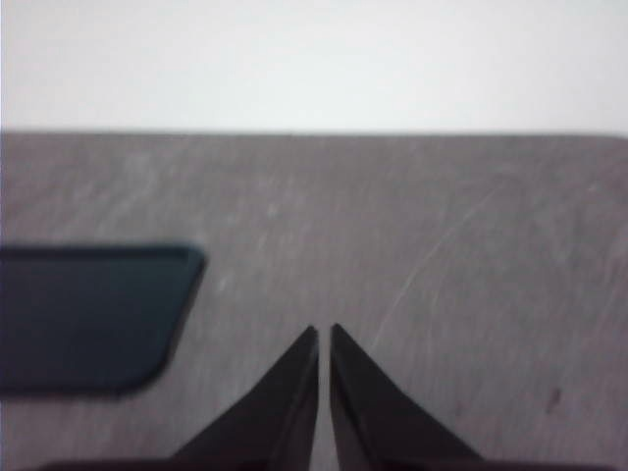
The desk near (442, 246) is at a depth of 0.412 m.
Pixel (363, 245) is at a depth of 0.411 m.
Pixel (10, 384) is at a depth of 0.259 m.
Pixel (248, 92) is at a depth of 0.683 m.
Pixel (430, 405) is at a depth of 0.259 m.
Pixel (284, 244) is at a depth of 0.410 m.
